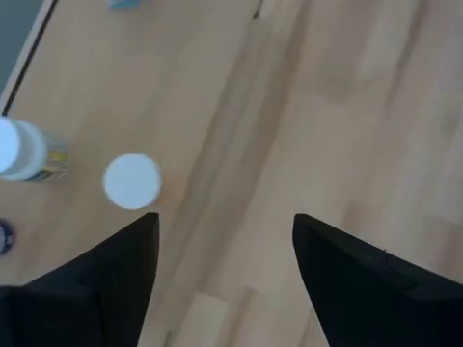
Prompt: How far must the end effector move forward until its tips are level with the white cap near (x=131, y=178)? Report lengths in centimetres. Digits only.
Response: 13.7

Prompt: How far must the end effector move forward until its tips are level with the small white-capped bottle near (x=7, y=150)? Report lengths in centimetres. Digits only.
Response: 11.3

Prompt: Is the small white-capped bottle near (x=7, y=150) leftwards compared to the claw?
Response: yes

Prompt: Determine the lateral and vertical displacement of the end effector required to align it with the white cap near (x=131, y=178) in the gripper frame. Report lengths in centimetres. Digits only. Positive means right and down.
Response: (-6.8, 3.1)

